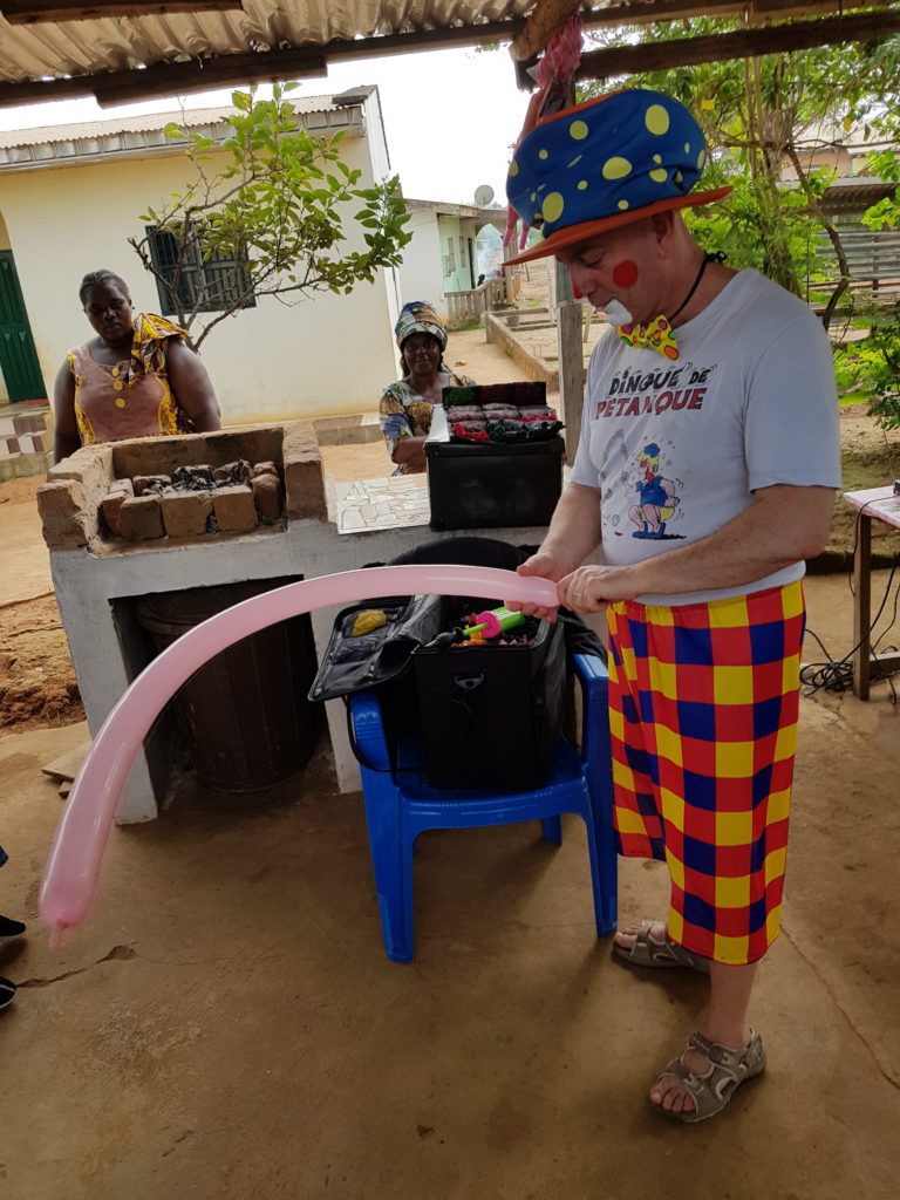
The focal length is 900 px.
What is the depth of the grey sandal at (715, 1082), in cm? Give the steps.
Edge pixels: (664, 1114), (754, 1033)
Physical size ~ 24.1 cm
Size in the image = sqrt((754 - 664)**2 + (1114 - 1033)**2) = 121 px
Depth = focal length * physical size / size in the image = 900 * 24.1 / 121 = 179.3 cm
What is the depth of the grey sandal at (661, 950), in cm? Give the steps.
Edge pixels: (613, 955), (706, 960)
Physical size ~ 22.3 cm
Size in the image = sqrt((706 - 613)**2 + (960 - 955)**2) = 93 px
Depth = focal length * physical size / size in the image = 900 * 22.3 / 93 = 215.8 cm
